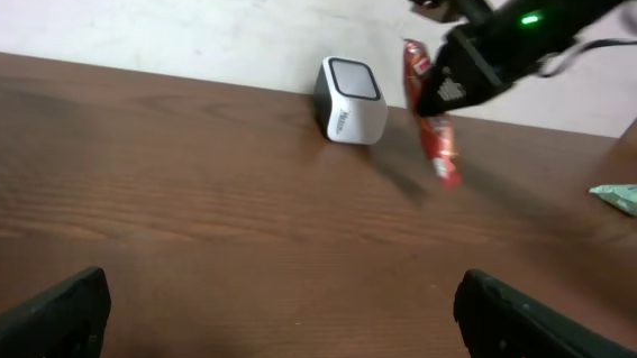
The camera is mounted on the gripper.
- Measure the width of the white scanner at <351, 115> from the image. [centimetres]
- Approx. 10.4 centimetres.
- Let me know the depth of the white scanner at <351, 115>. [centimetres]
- Approx. 48.9 centimetres.
